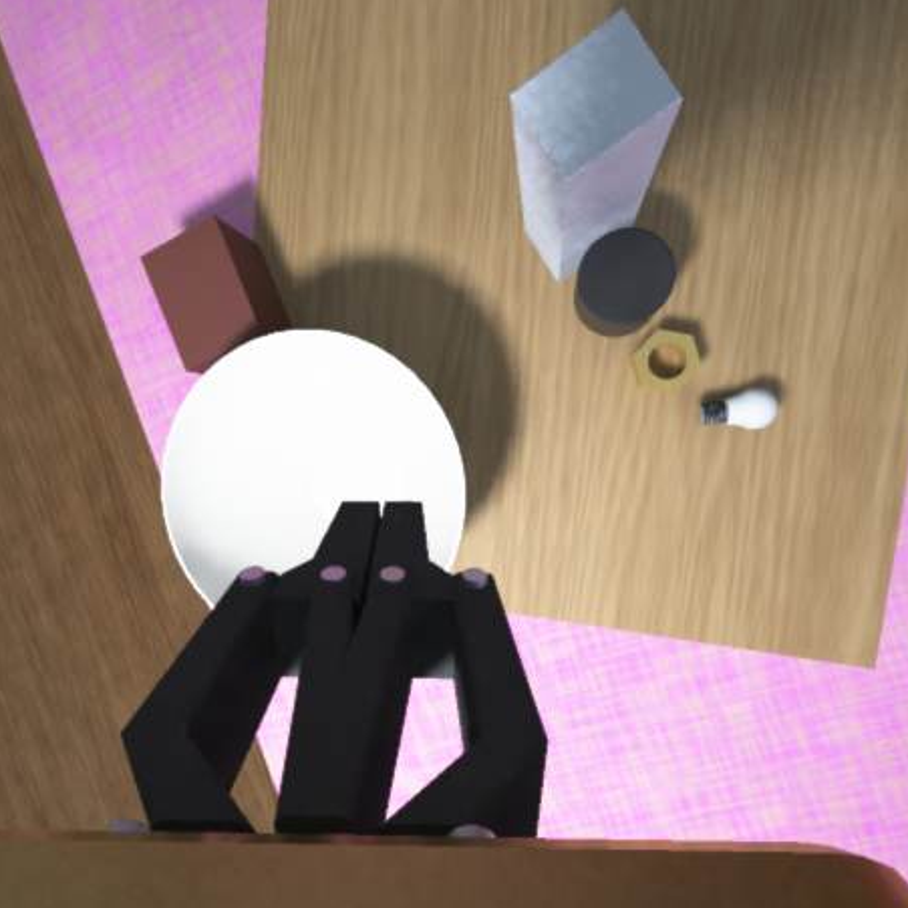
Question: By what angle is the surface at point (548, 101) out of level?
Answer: 0 degrees

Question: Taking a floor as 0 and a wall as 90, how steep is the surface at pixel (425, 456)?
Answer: 51 degrees

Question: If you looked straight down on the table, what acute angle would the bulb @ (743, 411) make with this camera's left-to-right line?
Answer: 6 degrees

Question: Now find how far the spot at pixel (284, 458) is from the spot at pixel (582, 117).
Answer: 25.0 centimeters

